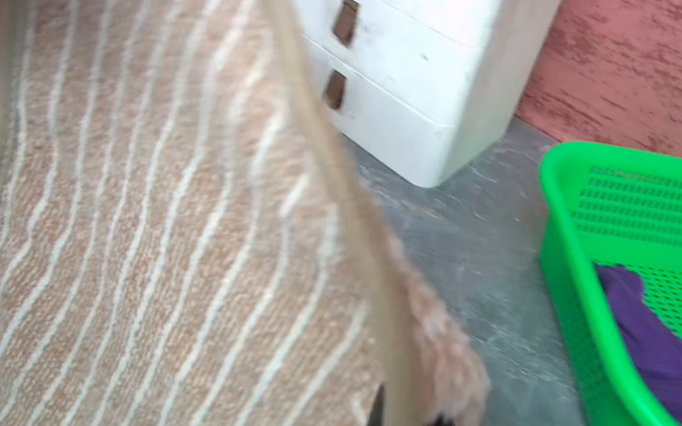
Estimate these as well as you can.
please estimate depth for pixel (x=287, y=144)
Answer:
About 11.1 centimeters
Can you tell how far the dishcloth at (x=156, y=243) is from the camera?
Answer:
About 15.5 centimeters
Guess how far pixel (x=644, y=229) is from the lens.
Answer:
About 43.4 centimeters
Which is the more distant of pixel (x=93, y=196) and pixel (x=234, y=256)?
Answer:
Pixel (x=93, y=196)
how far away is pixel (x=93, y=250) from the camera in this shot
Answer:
About 17.4 centimeters
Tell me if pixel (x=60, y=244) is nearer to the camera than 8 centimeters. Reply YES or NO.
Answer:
NO
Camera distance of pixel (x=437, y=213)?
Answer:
About 44.7 centimeters
